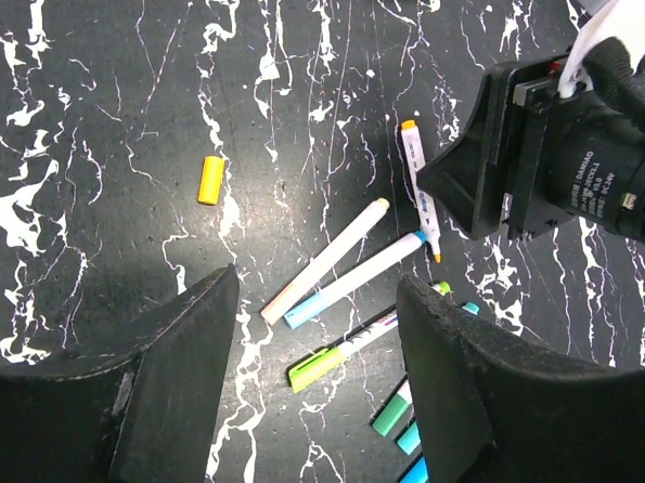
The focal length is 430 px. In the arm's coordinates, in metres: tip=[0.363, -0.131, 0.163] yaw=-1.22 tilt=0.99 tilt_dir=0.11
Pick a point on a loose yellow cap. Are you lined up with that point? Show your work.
Loose yellow cap: pixel (210, 180)
Going straight down, the gripper lands at: (245, 269)
Offset right in the picture ≈ -0.025 m
Offset up in the picture ≈ 0.058 m
Picture right, in the arm's axes = (cos(yaw), sin(yaw)) = (cos(-1.22), sin(-1.22)) = (0.344, -0.939)
Picture up, in the arm's axes = (-sin(yaw), cos(yaw)) = (0.939, 0.344)
Move = offset right × picture right + offset up × picture up = -0.025 × (0.344, -0.939) + 0.058 × (0.939, 0.344) = (0.046, 0.043) m
New position = tip + move = (0.363, -0.131) + (0.046, 0.043) = (0.409, -0.088) m
Distance to move = √(0.046² + 0.043²) = 0.063 m
Lined up (within 0.02 m)? 0.063 ≥ 0.02, so no
